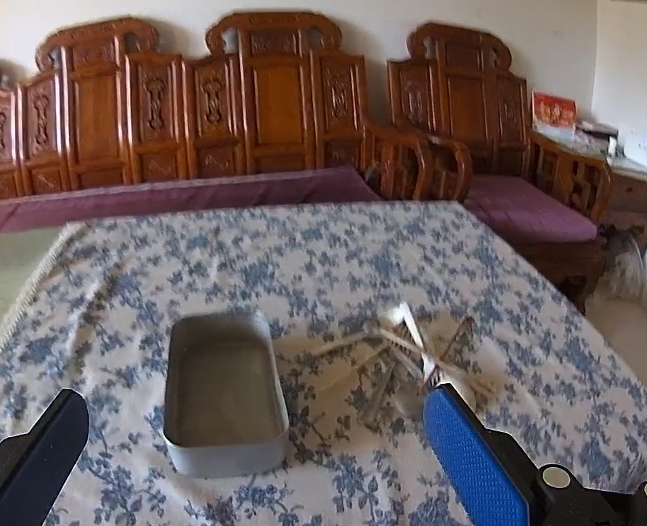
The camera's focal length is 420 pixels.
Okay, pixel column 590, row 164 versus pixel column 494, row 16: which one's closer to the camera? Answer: pixel column 590, row 164
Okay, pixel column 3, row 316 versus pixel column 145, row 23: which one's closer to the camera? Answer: pixel column 3, row 316
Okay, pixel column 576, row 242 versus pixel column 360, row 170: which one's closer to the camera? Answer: pixel column 576, row 242
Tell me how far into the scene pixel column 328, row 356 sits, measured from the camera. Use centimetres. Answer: 54
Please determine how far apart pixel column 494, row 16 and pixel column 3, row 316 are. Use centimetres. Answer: 209
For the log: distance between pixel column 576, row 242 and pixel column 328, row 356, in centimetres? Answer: 116
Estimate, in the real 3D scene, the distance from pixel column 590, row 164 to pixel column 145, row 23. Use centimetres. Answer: 178
